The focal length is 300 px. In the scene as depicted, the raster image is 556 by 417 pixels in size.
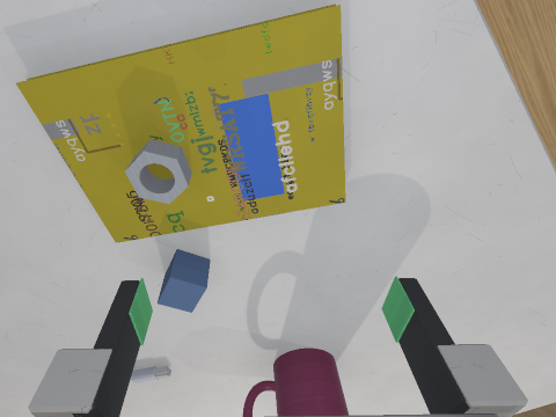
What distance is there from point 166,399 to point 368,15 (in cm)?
46.9

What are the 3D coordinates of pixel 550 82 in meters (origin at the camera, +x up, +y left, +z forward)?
(0.378, -0.810, 0.995)

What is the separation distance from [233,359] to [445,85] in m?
0.33

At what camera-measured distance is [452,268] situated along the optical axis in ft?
0.94

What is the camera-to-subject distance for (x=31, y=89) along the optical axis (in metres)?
0.15

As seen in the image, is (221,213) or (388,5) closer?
(388,5)

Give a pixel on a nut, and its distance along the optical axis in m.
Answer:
(153, 183), 0.184 m

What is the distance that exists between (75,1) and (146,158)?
0.08 metres

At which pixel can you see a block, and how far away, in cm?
[184, 282], 22.0 cm

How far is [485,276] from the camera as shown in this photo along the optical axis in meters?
0.30

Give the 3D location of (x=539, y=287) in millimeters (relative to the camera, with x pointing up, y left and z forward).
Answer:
(-76, -246, 314)

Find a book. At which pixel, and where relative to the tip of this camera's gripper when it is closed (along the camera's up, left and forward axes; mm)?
(221, 118), offset (91, 29, 36)

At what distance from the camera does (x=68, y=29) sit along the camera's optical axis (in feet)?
0.48

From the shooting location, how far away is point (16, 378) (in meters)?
0.34

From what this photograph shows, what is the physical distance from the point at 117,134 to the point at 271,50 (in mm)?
100

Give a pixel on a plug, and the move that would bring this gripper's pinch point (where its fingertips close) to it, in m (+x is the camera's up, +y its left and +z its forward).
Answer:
(150,374), offset (-0.153, 0.144, 0.197)

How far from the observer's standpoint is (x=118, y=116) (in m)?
0.17

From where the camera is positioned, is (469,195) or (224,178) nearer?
(224,178)

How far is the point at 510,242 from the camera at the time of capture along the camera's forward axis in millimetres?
273

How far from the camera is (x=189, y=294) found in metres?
0.23

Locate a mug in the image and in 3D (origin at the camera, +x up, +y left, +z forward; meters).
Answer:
(302, 386), at (-0.182, -0.023, 0.313)
